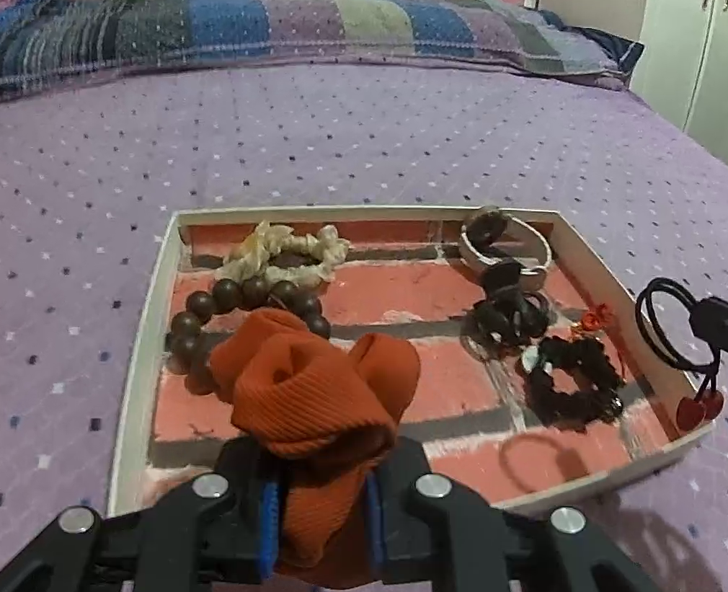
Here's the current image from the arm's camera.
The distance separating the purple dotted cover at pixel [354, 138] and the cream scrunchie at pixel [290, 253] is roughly 28 cm.
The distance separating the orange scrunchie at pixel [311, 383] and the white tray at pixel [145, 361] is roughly 17 cm.
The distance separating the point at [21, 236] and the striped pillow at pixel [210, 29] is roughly 66 cm.
